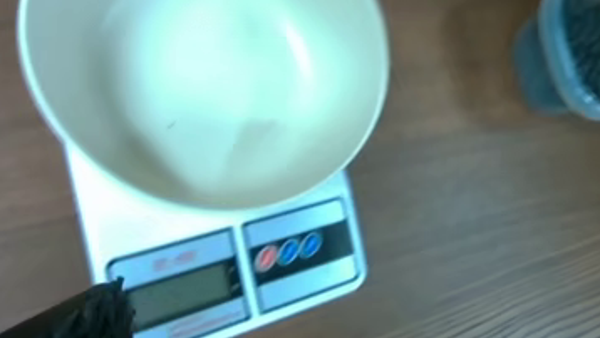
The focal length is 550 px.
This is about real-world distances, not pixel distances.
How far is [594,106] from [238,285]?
280 mm

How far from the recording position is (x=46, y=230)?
12.70 inches

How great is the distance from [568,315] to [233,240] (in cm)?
29.0

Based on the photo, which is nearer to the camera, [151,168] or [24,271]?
[151,168]

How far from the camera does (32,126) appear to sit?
32.7 cm

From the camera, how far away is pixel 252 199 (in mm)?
275

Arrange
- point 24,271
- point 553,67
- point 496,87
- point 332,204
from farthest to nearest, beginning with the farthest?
point 496,87
point 553,67
point 332,204
point 24,271

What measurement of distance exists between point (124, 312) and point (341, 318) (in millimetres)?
280

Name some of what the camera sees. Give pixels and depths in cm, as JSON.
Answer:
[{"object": "shiny round white bowl", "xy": [195, 42], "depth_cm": 32.0}, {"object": "flat white scale", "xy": [302, 248], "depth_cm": 34.5}, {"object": "tiny black beans", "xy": [599, 49], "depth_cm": 40.4}]

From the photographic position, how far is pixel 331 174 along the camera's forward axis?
26.8cm

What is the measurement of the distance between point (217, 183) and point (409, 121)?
167 millimetres

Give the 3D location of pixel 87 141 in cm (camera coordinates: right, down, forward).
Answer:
(-9.1, -1.3, 25.6)

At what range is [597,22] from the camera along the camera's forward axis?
0.431 meters

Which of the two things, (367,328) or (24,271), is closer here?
(24,271)

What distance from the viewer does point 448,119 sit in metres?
0.417

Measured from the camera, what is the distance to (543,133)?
44.9 centimetres

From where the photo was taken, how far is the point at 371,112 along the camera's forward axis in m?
0.281

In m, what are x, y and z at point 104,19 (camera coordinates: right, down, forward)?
(-0.099, -0.078, 0.297)
